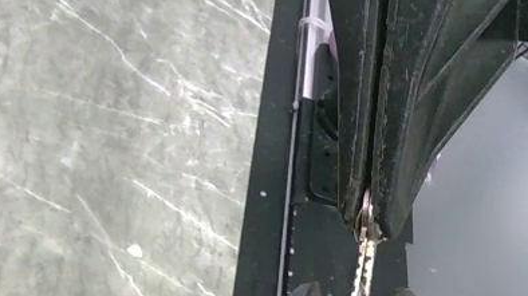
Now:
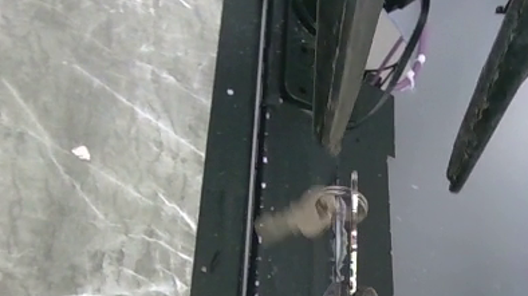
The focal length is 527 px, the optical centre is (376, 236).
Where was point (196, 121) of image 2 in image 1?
[231, 220]
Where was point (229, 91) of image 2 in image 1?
[262, 193]
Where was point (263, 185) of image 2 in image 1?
[290, 273]
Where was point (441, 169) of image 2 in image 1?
[459, 251]
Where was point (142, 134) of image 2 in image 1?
[186, 233]
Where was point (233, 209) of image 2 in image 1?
[263, 295]
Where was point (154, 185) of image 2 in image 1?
[194, 276]
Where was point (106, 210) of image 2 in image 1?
out of view
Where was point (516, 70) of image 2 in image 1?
moved
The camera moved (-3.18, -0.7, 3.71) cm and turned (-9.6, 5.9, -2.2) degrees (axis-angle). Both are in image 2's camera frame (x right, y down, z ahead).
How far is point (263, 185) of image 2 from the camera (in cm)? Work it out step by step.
In image 1: (290, 273)
Lens distortion: small
With the camera's turn undone = (290, 273) rotated by (9.6, -5.9, 2.2) degrees = (233, 180)
Parallax in x = 233 - 263 = -30 px
Pixels from centre = 233 - 376 = -143 px
Depth = (focal length * move right - pixels from centre * move ahead) / parallax = (527 * (-3.18) - (-143) * 3.71) / (-30) = (-1675.86 - (-530.53)) / (-30) = -1145.33 / (-30) = 38.2 cm
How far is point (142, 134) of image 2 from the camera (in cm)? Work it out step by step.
In image 1: (186, 233)
Lens distortion: small
With the camera's turn undone = (186, 233) rotated by (9.6, -5.9, 2.2) degrees = (120, 133)
Parallax in x = 120 - 142 = -22 px
Pixels from centre = 120 - 376 = -256 px
Depth = (focal length * move right - pixels from centre * move ahead) / parallax = (527 * (-3.18) - (-256) * 3.71) / (-22) = (-1675.86 - (-949.76)) / (-22) = -726.1 / (-22) = 33.0 cm
